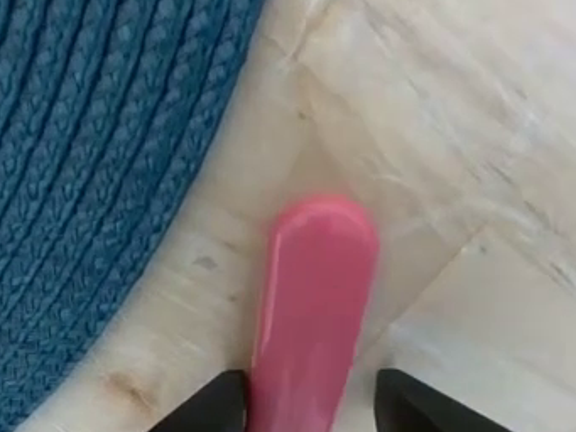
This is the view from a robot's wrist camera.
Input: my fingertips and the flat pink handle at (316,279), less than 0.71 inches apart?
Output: No
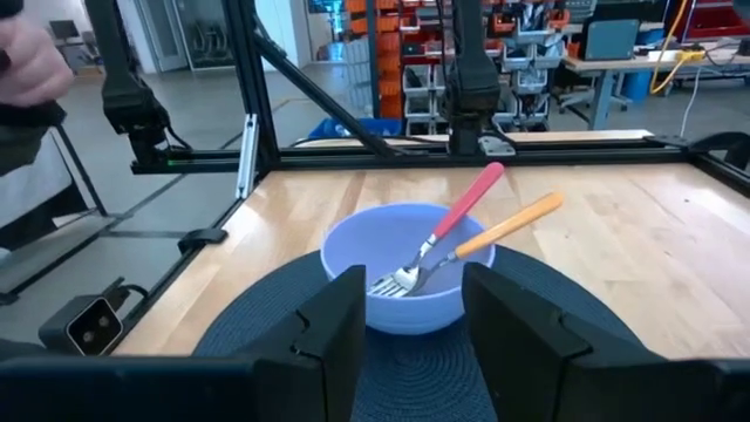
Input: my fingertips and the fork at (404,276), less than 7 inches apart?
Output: No
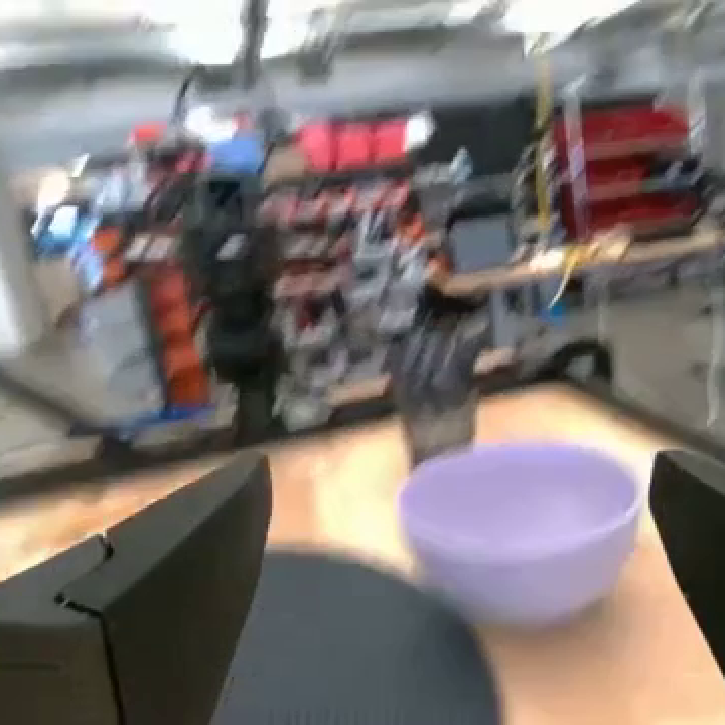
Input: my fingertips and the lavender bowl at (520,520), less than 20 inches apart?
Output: Yes
